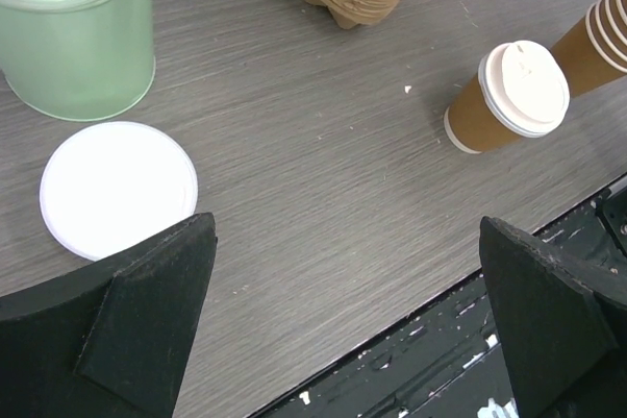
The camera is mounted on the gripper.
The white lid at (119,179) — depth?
Somewhere near 11.3 in.
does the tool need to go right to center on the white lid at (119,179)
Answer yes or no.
no
